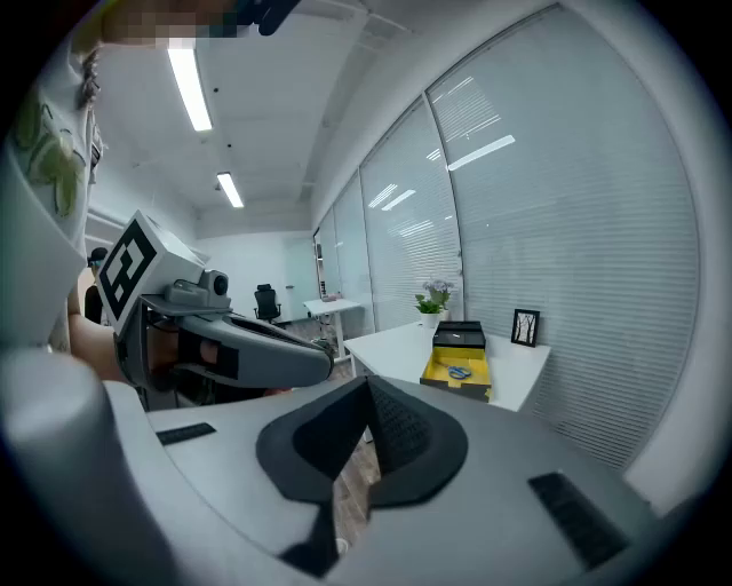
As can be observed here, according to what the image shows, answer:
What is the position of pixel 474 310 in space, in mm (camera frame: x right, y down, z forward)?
(585, 106, 861)

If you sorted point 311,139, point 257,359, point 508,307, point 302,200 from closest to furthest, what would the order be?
point 257,359 → point 508,307 → point 311,139 → point 302,200

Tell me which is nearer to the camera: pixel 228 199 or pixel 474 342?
pixel 474 342

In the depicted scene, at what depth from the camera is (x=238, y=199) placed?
2820 millimetres

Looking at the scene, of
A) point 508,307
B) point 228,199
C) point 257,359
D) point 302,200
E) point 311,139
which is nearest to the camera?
point 257,359

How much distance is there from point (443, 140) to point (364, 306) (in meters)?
1.821

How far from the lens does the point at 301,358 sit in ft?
0.355

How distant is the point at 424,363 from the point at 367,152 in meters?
2.052

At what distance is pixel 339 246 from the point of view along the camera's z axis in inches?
108.32

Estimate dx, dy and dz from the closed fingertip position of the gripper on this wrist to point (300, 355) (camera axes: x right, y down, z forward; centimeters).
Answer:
(-3.8, -1.0, 0.1)

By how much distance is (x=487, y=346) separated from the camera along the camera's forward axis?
26.03 inches

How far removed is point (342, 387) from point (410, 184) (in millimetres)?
1422

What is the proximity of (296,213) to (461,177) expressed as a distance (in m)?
4.728

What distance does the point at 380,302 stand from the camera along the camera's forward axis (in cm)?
178.9

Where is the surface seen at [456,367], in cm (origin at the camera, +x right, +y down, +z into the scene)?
(30.7, 26.4, 52.9)

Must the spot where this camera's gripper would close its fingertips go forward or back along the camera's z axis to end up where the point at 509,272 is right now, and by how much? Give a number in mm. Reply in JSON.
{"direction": "forward", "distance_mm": 558}

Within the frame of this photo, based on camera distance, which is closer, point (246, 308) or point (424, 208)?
point (424, 208)

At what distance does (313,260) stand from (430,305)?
13.815 feet

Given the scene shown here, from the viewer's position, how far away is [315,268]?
4.666 m

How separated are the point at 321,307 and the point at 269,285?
2692 mm

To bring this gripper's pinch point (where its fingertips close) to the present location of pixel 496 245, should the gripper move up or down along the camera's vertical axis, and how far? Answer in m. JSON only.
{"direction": "up", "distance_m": 0.274}

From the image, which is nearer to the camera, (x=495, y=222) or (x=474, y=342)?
(x=474, y=342)

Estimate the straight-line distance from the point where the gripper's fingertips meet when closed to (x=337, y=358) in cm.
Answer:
230.0

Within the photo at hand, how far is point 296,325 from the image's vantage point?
413.9 cm

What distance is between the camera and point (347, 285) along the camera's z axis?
262.9 centimetres

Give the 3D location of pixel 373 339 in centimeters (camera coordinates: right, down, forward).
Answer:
(3.1, 26.3, 92.8)

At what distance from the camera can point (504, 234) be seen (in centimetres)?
65.7
